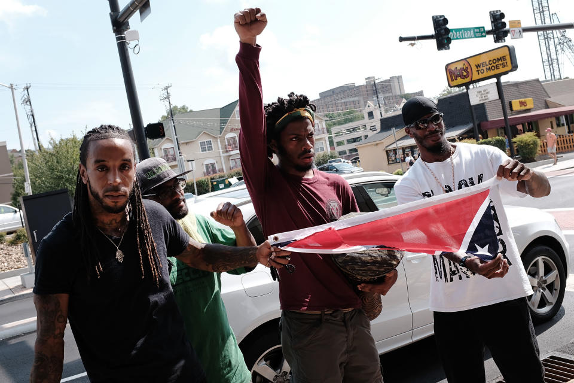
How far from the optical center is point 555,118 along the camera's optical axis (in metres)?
37.4

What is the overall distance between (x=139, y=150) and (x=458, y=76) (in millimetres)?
25536

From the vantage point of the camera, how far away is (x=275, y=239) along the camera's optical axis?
2.27m

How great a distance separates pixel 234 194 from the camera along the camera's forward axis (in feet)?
15.8

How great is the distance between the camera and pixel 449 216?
2.62 m

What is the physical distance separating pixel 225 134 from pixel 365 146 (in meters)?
24.3

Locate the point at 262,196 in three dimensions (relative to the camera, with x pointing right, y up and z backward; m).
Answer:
(-0.13, -0.03, -2.56)

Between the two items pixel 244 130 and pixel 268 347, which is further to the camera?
pixel 268 347

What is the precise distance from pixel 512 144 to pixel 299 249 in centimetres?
2677

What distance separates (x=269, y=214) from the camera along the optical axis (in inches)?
101

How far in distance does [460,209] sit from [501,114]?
3736 centimetres

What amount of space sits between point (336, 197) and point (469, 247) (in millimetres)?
757

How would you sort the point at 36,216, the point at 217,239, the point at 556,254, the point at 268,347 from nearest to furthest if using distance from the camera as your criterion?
the point at 217,239 < the point at 268,347 < the point at 556,254 < the point at 36,216

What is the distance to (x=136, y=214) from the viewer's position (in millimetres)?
2137

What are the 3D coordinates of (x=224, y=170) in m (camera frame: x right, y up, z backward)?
(-8.51, 2.89, -65.44)

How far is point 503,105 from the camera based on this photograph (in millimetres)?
25172

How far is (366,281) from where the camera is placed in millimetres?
2465

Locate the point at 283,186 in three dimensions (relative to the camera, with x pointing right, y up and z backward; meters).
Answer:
(-0.02, 0.03, -2.54)

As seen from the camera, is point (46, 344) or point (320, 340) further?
point (320, 340)

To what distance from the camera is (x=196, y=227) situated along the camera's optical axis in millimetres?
2799

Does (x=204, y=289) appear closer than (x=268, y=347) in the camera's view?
Yes

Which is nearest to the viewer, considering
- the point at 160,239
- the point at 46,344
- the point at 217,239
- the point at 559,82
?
the point at 46,344

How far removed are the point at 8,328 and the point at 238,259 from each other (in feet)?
29.0
